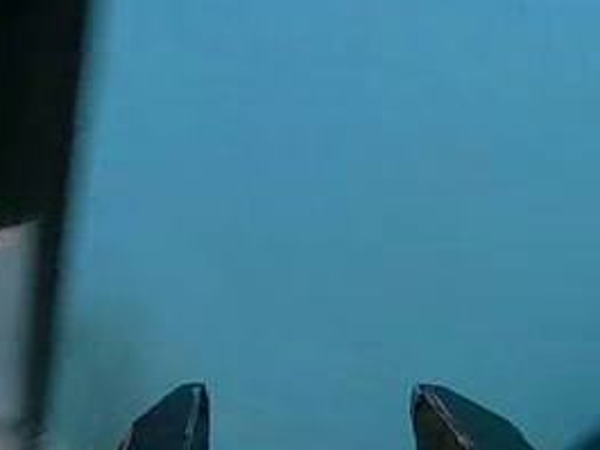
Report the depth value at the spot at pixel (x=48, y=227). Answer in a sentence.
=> The spot at pixel (x=48, y=227) sits about 601 millimetres away.
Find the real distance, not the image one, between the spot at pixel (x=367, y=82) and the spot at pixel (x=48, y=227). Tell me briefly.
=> Looks like 252 millimetres.
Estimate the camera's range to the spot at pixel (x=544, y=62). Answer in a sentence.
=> I'd say 447 millimetres.
